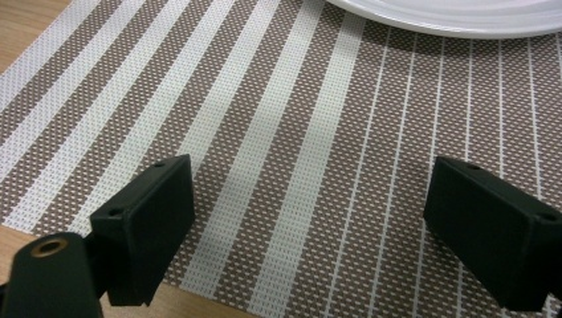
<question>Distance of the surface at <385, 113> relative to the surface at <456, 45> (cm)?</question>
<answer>About 5.5 cm.</answer>
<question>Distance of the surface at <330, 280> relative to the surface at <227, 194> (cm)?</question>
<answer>About 4.6 cm.</answer>
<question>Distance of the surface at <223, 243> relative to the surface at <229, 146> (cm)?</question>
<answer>About 3.7 cm.</answer>
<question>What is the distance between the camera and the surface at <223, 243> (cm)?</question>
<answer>About 9.7 cm.</answer>
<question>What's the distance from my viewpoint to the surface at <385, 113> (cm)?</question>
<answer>About 11.8 cm.</answer>
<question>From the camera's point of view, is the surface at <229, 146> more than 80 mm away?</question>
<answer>Yes.</answer>
